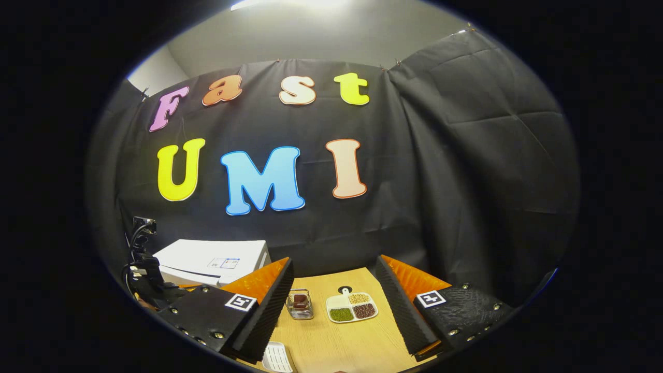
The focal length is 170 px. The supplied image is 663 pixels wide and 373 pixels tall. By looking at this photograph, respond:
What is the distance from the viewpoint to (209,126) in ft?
1.803

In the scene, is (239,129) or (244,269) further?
(239,129)

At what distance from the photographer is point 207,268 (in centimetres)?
29.5

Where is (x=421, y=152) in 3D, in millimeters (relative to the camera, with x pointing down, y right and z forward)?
(-194, 407, 668)

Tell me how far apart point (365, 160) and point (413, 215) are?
0.383m

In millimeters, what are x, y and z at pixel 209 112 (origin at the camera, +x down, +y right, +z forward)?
(-421, -591, 542)

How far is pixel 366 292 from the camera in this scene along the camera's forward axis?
48.6 centimetres

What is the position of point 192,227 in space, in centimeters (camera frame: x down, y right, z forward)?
(19.1, -63.0, 53.1)

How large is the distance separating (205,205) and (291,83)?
2.576 ft

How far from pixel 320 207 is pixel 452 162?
0.608 meters

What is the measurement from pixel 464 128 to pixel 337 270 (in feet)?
2.910

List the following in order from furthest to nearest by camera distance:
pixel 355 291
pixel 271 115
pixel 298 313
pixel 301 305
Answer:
pixel 271 115, pixel 355 291, pixel 298 313, pixel 301 305

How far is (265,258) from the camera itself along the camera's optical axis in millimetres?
489

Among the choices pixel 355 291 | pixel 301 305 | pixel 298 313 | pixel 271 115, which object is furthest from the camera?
pixel 271 115

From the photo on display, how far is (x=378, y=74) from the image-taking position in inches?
30.85

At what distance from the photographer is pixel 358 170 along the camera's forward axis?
0.762 m

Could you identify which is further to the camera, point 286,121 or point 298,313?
point 286,121

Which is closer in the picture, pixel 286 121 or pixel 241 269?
pixel 241 269

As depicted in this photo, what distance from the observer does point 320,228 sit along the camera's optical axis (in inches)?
28.05

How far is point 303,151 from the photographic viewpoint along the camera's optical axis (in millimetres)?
699

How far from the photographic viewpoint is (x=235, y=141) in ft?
1.981

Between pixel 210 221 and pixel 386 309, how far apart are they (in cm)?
77.9

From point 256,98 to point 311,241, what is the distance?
0.805m
